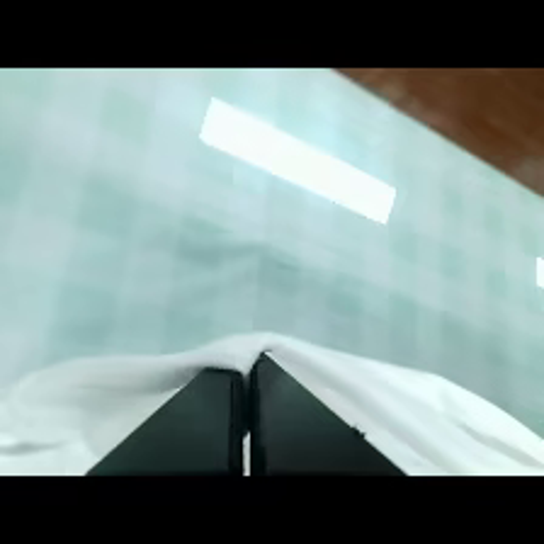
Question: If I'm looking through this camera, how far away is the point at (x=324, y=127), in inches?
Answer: 22.1 in

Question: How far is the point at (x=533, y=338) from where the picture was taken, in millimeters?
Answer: 689 mm

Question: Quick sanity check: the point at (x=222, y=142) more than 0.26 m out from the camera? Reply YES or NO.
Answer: YES

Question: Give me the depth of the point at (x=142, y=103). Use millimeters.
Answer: 451 mm

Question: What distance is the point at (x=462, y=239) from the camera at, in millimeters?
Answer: 650 mm

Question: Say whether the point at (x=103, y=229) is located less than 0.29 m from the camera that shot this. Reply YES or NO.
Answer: NO

